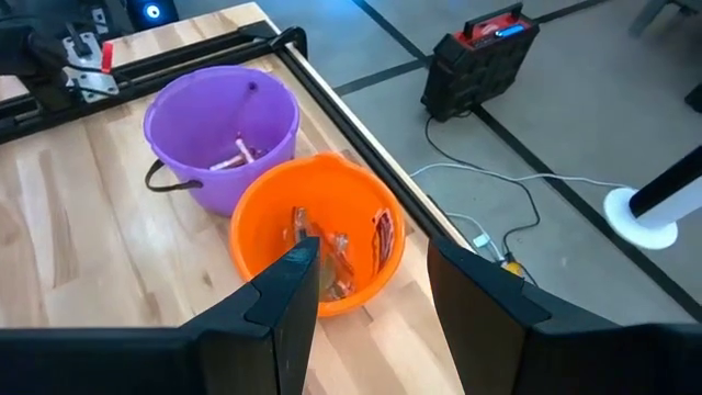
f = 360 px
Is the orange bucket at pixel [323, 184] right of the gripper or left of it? Left
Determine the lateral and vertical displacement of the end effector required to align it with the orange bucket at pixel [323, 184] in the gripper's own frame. Left by 1.6 inches / down by 3.0 inches
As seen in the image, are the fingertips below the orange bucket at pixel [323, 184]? Yes
